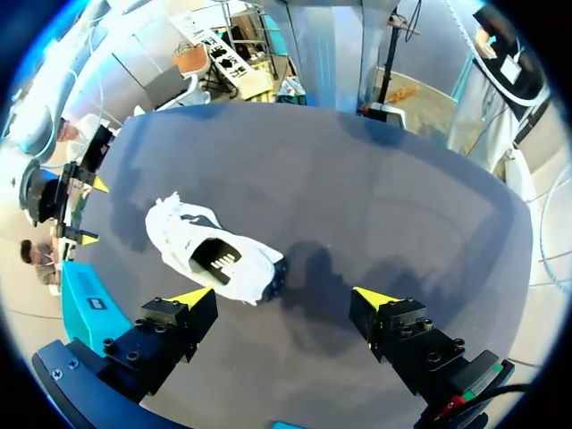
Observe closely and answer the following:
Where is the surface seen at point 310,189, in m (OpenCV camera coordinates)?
(0.044, -0.049, 0.313)

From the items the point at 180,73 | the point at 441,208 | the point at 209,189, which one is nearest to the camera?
the point at 441,208

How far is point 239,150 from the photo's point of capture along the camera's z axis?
14.37 inches

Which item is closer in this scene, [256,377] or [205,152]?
[256,377]

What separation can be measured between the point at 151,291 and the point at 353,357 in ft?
1.379

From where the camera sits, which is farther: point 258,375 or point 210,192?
point 210,192

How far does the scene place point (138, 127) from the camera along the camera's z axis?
1.724ft

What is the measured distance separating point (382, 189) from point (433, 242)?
131 mm

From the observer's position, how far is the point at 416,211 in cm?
26.6

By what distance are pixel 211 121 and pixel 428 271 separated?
0.572 m

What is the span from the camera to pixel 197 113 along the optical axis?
43.9 centimetres

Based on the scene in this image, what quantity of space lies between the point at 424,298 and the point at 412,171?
0.228 metres

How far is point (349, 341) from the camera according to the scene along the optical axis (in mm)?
235

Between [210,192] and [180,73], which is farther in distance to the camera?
[180,73]

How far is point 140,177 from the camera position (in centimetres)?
42.5

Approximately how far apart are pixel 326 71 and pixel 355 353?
2.475ft

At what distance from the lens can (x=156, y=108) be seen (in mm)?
1053

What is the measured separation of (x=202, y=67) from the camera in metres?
1.155

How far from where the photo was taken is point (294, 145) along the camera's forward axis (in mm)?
343

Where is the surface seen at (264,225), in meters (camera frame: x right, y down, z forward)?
(-0.033, 0.011, 0.312)

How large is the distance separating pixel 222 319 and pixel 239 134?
0.373m

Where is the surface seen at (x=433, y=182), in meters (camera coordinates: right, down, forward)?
(0.282, -0.068, 0.270)

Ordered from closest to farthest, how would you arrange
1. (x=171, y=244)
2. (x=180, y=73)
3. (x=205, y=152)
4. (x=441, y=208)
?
(x=171, y=244), (x=441, y=208), (x=205, y=152), (x=180, y=73)
